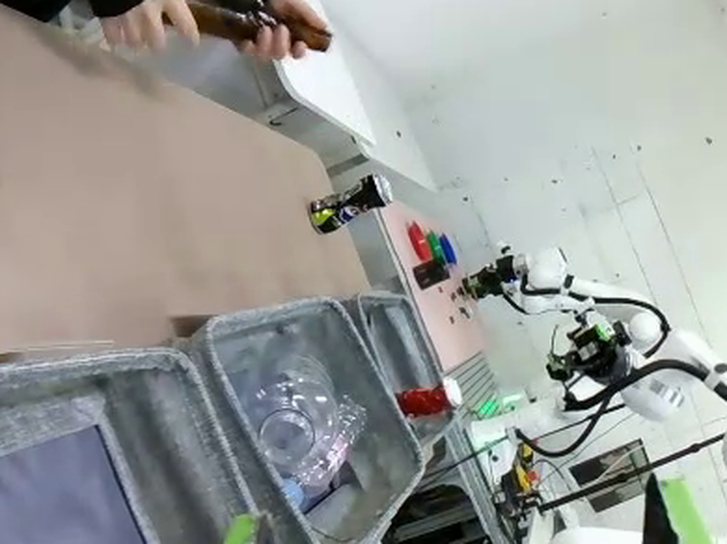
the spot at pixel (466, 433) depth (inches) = 80.0
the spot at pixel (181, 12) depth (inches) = 23.7
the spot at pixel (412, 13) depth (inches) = 107.0
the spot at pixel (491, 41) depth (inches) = 121.4
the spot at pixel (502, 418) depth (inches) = 81.9
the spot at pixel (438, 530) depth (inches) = 97.8
